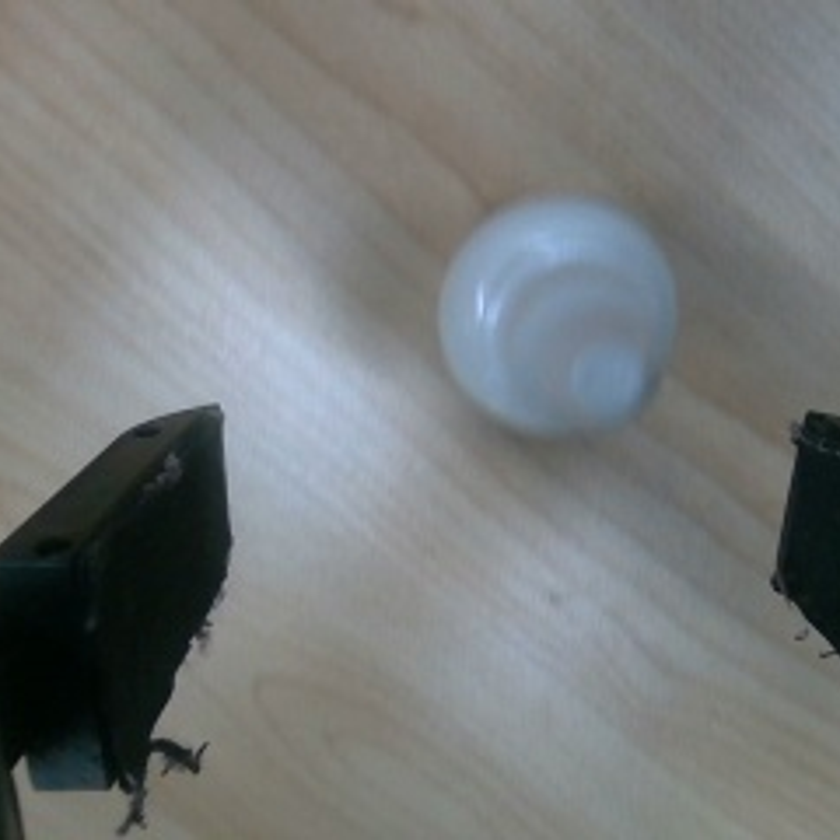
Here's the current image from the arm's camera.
Query: Tell me if the small white bottle would slide into a 11 centimeters opening without touching the sides.
Result: yes
